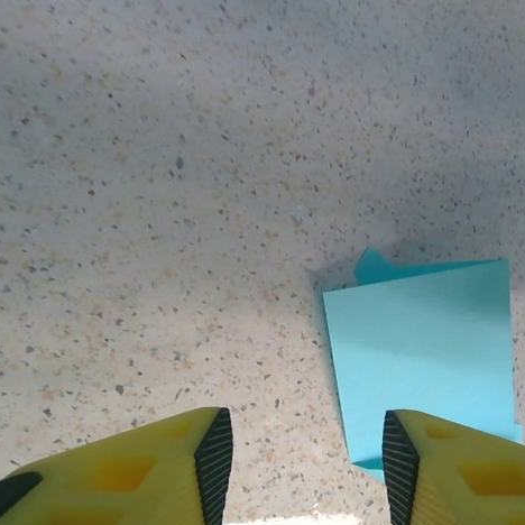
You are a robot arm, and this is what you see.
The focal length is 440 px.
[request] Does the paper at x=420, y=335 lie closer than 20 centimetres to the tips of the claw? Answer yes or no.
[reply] Yes.
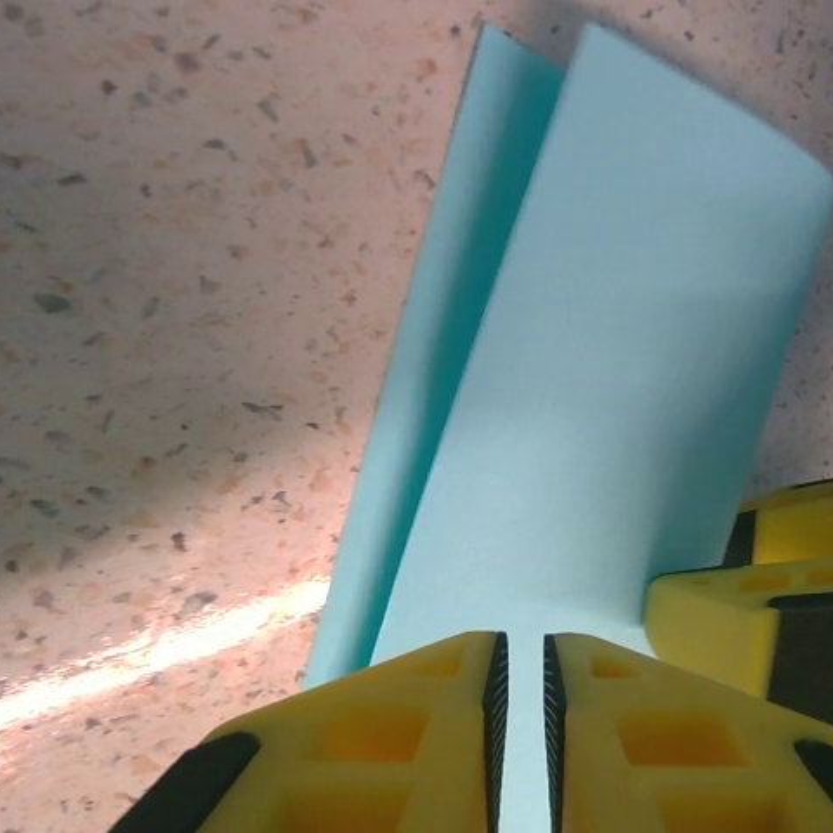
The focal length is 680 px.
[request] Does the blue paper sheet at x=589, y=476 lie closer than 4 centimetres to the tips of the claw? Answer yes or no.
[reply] No.
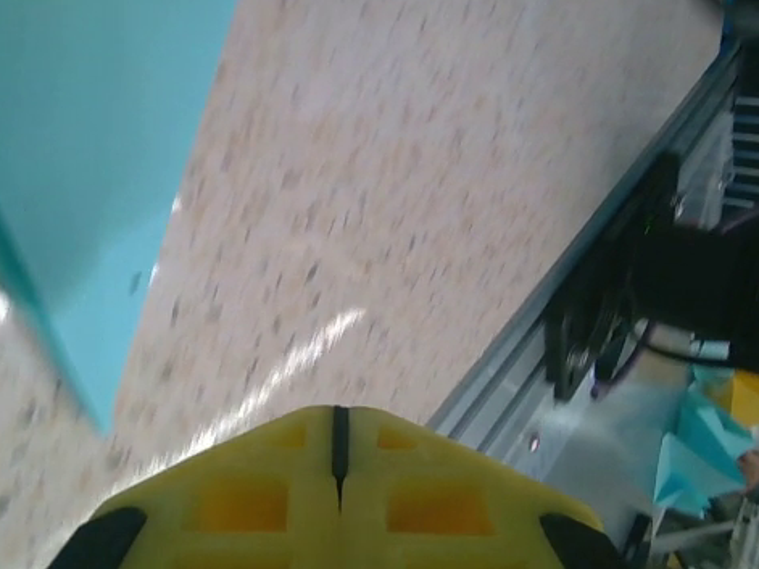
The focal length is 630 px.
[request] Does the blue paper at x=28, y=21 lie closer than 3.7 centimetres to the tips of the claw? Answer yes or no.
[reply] No.
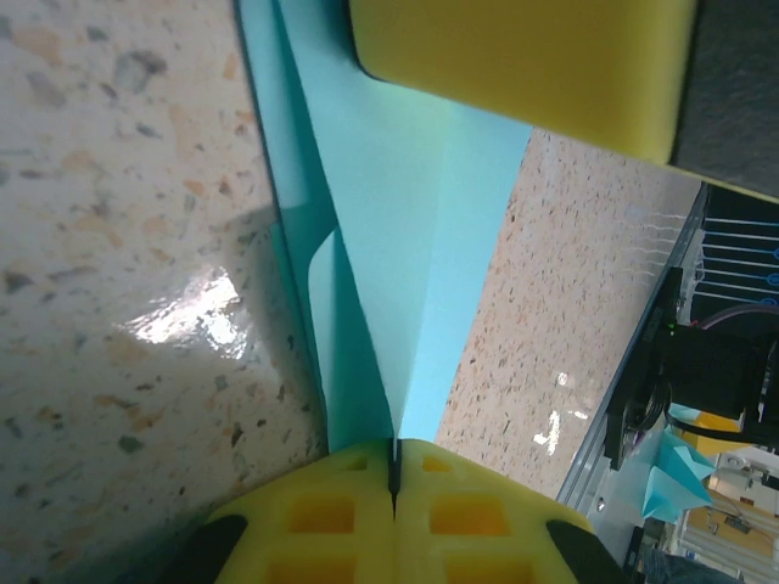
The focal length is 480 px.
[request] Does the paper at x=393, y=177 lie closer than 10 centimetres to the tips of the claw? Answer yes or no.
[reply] Yes.
